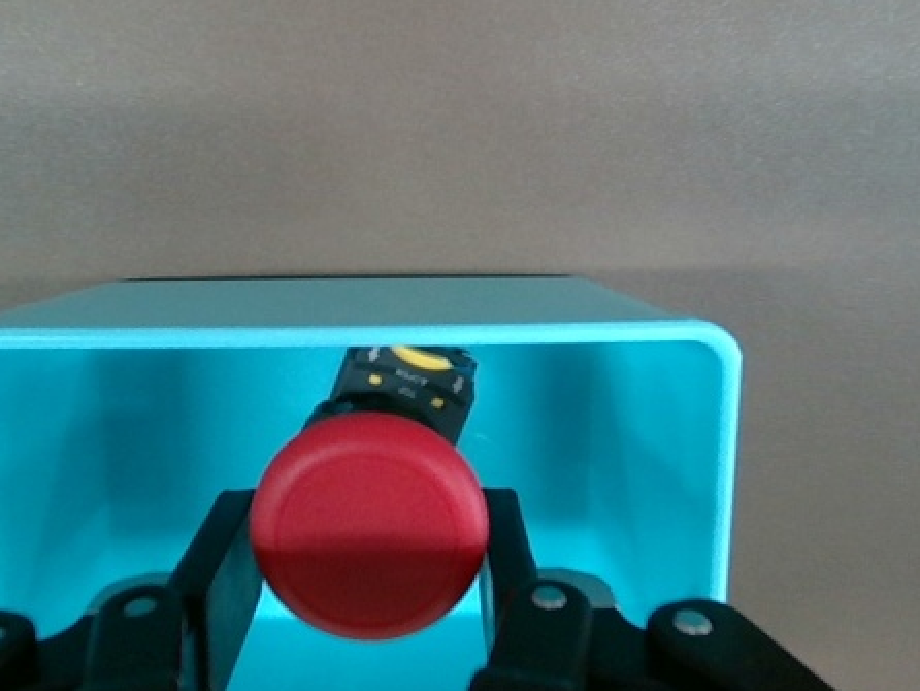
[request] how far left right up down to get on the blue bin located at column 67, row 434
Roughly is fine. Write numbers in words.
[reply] Left seven centimetres / up one centimetre
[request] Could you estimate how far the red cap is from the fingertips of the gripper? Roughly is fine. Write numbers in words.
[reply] Four centimetres
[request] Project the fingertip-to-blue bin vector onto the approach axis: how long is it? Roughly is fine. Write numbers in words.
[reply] Three centimetres
